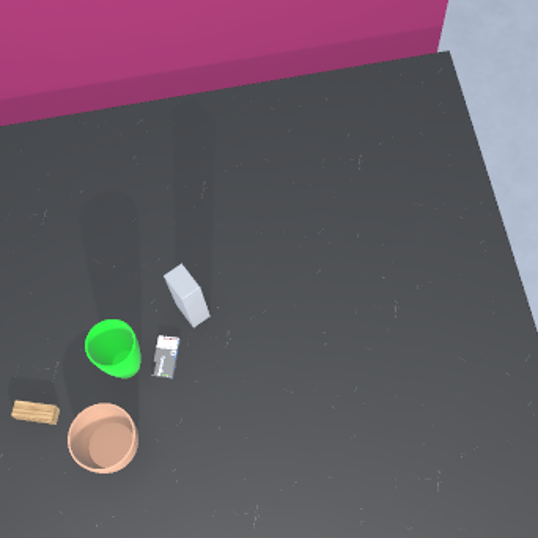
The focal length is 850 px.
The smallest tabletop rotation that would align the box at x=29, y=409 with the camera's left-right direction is 8°.
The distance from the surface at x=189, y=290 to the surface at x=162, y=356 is 13.5 cm.
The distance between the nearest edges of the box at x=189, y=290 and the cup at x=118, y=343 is 7.5 cm.
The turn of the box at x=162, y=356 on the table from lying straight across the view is 82°.
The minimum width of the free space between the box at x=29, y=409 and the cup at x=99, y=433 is 4.7 cm.
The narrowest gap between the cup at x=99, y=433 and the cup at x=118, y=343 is 4.1 cm.
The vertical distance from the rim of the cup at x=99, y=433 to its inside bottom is 6.2 cm.
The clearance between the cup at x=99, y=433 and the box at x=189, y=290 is 15.7 cm.
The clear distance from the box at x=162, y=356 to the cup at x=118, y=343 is 1.8 cm.
